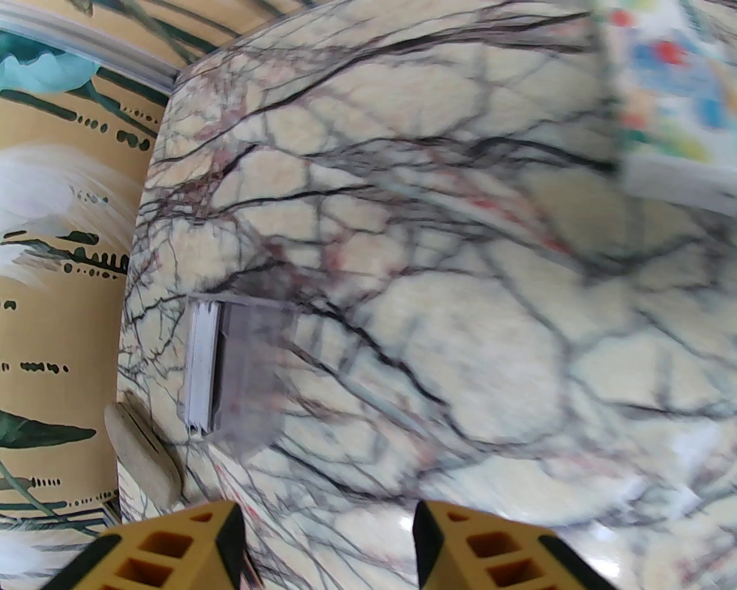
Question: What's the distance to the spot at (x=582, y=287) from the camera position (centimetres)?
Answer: approx. 17.5 centimetres

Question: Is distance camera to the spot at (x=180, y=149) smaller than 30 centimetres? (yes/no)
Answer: no

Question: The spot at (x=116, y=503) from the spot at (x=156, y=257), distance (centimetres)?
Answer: approx. 44.7 centimetres

